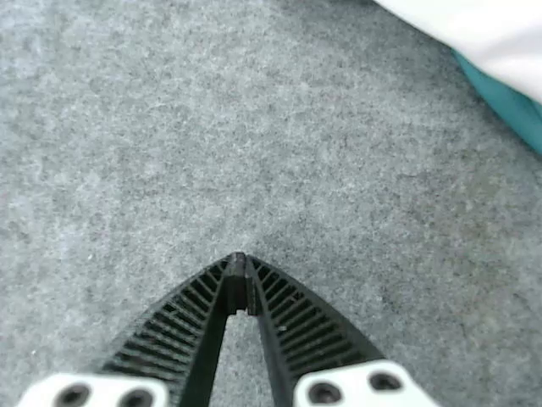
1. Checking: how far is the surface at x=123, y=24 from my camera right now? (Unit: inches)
I'd say 6.0 in.
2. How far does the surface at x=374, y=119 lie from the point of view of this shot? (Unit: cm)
It's about 13.8 cm away.
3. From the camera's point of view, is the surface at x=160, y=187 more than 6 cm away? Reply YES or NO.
YES
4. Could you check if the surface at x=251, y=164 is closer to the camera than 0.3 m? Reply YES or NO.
YES
